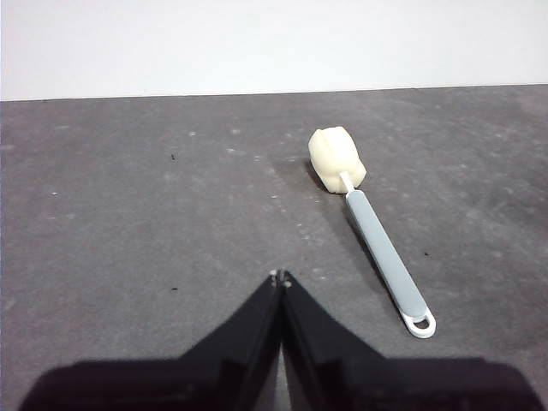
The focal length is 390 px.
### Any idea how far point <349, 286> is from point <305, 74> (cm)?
roughly 54.2cm

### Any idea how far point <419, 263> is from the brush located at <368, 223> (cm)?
roughly 5.5cm

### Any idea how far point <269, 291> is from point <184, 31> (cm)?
roughly 65.8cm

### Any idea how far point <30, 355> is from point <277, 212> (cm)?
roughly 23.6cm

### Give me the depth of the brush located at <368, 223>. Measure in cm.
roughly 35.2cm

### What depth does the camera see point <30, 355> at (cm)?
roughly 24.4cm

